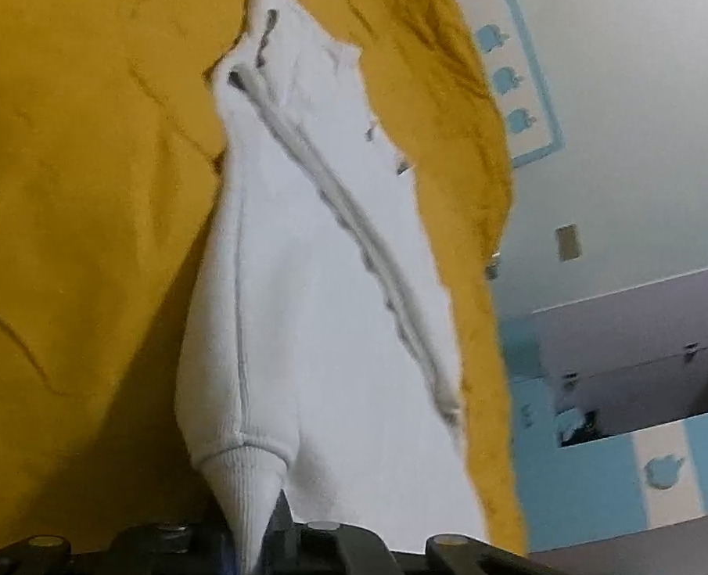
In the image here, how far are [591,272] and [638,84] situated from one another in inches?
34.72

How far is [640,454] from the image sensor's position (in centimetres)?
185.6

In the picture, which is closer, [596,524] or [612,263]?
[596,524]

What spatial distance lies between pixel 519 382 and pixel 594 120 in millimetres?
1133

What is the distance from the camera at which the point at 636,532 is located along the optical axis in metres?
1.667

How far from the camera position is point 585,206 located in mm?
2364

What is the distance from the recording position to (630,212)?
232.8cm

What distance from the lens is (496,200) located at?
198.6 cm

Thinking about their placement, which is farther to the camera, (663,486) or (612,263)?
(612,263)

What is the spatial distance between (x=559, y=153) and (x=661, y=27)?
703mm

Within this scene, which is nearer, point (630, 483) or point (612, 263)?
point (630, 483)

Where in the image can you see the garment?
(297,310)

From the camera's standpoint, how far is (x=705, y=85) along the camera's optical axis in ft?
6.448

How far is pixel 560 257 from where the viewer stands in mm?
2527

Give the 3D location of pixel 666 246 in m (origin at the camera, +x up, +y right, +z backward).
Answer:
(0.219, 1.396, -2.354)

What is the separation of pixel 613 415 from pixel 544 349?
529mm

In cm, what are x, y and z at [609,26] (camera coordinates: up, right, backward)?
(101.1, 100.6, -195.4)

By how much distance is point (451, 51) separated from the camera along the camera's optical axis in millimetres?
1755
